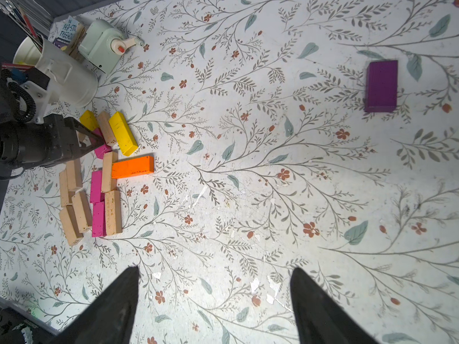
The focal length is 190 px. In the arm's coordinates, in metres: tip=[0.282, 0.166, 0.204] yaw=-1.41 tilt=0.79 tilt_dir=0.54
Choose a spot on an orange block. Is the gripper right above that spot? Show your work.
Orange block: at (136, 166)
Where the gripper would land: (264, 242)
Error right in the image: about -0.222 m
Error up in the image: about 0.118 m
Image right, in the arm's axes = (cos(yaw), sin(yaw)) = (cos(-1.41), sin(-1.41)) = (0.160, -0.987)
Image up, in the arm's axes = (-sin(yaw), cos(yaw)) = (0.987, 0.160)
Move = error right * image right + error up * image up = -0.222 * (0.160, -0.987) + 0.118 * (0.987, 0.160) = (0.081, 0.238) m
Target = tip + move = (0.282, 0.166) + (0.081, 0.238) = (0.363, 0.404) m
Distance to move = sqrt(0.081^2 + 0.238^2) = 0.251 m
Lined up (within 0.02 m)? 0.251 >= 0.02, so no
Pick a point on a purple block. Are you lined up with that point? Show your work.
Purple block: at (381, 80)
Where the gripper would land: (264, 242)
Error right in the image: about 0.159 m
Error up in the image: about 0.188 m
Image right, in the arm's axes = (cos(yaw), sin(yaw)) = (cos(-1.41), sin(-1.41)) = (0.160, -0.987)
Image up, in the arm's axes = (-sin(yaw), cos(yaw)) = (0.987, 0.160)
Move = error right * image right + error up * image up = 0.159 * (0.160, -0.987) + 0.188 * (0.987, 0.160) = (0.211, -0.127) m
Target = tip + move = (0.282, 0.166) + (0.211, -0.127) = (0.493, 0.039) m
Distance to move = sqrt(0.211^2 + (-0.127)^2) = 0.246 m
Lined up (within 0.02 m)? 0.246 >= 0.02, so no
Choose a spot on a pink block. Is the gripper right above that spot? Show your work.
Pink block: at (98, 211)
Where the gripper would land: (264, 242)
Error right in the image: about -0.306 m
Error up in the image: about 0.043 m
Image right, in the arm's axes = (cos(yaw), sin(yaw)) = (cos(-1.41), sin(-1.41)) = (0.160, -0.987)
Image up, in the arm's axes = (-sin(yaw), cos(yaw)) = (0.987, 0.160)
Move = error right * image right + error up * image up = -0.306 * (0.160, -0.987) + 0.043 * (0.987, 0.160) = (-0.007, 0.309) m
Target = tip + move = (0.282, 0.166) + (-0.007, 0.309) = (0.275, 0.475) m
Distance to move = sqrt((-0.007)^2 + 0.309^2) = 0.309 m
Lined up (within 0.02 m)? 0.309 >= 0.02, so no
